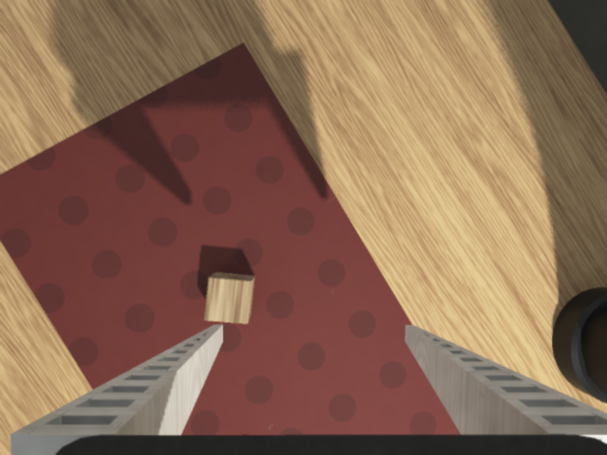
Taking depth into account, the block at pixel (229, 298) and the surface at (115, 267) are 9 cm apart.
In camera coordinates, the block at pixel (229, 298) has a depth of 23 cm.
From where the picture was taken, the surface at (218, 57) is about 26 cm away.
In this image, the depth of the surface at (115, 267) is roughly 25 cm.
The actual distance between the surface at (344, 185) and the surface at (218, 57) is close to 14 cm.
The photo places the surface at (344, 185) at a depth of 27 cm.
